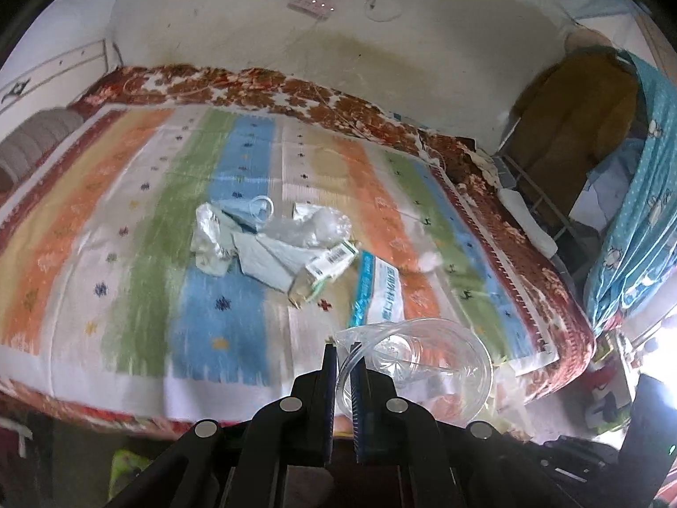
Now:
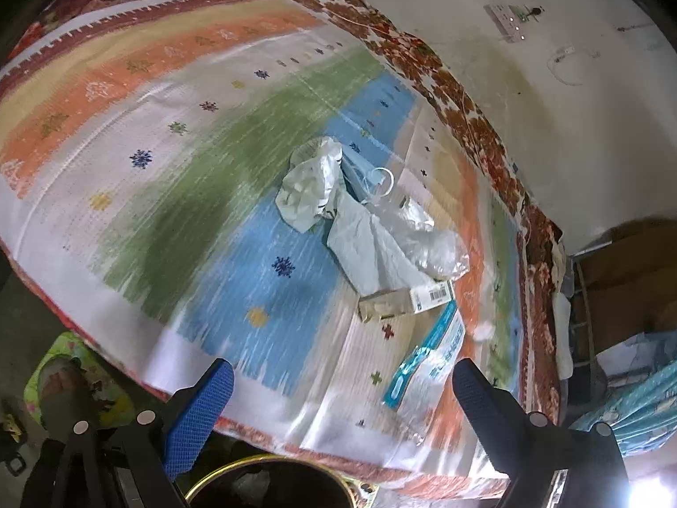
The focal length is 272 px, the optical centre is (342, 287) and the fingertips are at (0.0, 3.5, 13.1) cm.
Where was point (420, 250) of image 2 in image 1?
[306, 235]
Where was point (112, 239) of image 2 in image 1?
[109, 346]
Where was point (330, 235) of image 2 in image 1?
[241, 266]
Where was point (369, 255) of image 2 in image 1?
[271, 262]
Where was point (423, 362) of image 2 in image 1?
[369, 311]
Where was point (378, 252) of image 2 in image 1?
[274, 256]
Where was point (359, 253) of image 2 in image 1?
[265, 265]
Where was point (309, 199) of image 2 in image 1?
[211, 253]
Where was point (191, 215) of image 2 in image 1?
[149, 306]
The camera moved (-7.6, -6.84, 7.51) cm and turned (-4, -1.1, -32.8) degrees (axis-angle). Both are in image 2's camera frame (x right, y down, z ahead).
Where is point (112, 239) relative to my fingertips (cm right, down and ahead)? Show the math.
In image 1: (109, 346)
Lens distortion: too large to triangulate
Depth by eye ≈ 16.3 cm
Right of the camera ≈ -19.2 cm
Down from the camera ≈ -4.0 cm
Offset = (right, down, depth) - fingertips = (-19.2, -4.0, 16.3) - (0.0, 3.5, 13.1) = (-19.2, -7.5, 3.2) cm
Would the fingertips close on that exact spot? no
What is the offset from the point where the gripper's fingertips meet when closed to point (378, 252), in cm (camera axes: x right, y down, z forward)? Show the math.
In image 1: (274, 256)
Lens distortion: small
Corrected for the turn = (274, 256) rotated by (4, 1.1, 32.8) degrees = (311, 207)
Parallax in x = 311 - 378 = -67 px
Pixels from centre = 311 - 342 = -31 px
Depth = (focal length · move right - pixels from centre · move ahead) / parallax = (272 · (-7.6) - (-31) · 7.51) / (-67) = (-2067.2 - (-232.81)) / (-67) = -1834.39 / (-67) = 27.4 cm
Right of the camera = (x - centre x) · depth / focal length = (378 - 342) · 27.4 / 272 = 3.6 cm
Down from the camera = (y - centre y) · depth / focal length = (252 - 287) · 27.4 / 272 = -3.5 cm
Offset = (right, down, depth) - fingertips = (3.6, -3.5, 27.4) - (0.0, 3.5, 13.1) = (3.6, -7.0, 14.3) cm
Would the fingertips close on that exact spot? no
